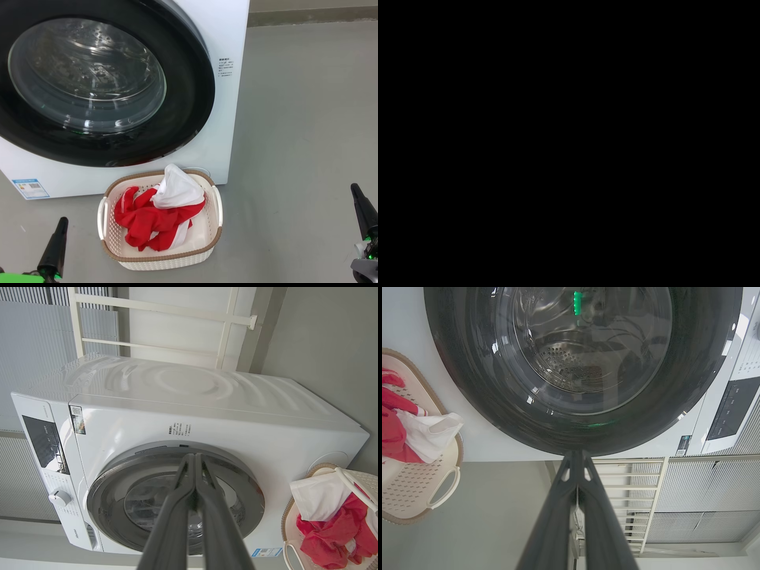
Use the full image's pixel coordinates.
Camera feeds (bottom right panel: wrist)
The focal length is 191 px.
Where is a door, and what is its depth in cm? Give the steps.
Location: (474, 384)
Opposite edges: (448, 371), (717, 371)
Size in the image = 717 - 448 = 269 px
Actual size ≈ 49.0 cm
Distance from the camera = focal length × actual size / size in the image = 191 × 49.0 / 269 = 34.8 cm
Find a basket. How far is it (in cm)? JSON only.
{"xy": [384, 492], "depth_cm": 40.6}
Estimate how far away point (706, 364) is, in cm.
32.1
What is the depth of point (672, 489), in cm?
205.2
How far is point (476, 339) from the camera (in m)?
0.325
